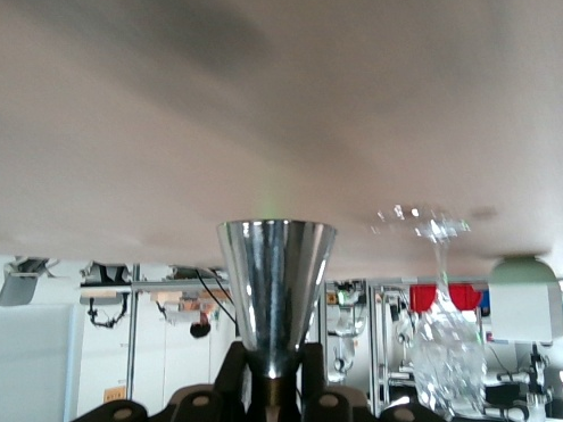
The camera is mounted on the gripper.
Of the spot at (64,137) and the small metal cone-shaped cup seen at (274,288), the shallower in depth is the small metal cone-shaped cup seen at (274,288).
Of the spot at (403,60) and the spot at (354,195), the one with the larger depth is the spot at (354,195).
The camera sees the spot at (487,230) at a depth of 52 centimetres.
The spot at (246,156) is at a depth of 25 centimetres.
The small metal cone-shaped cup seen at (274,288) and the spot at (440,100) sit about 11 centimetres from each other.
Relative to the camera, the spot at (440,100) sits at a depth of 18 centimetres.
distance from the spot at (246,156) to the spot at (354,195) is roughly 12 centimetres
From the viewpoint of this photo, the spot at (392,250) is 75 centimetres away.
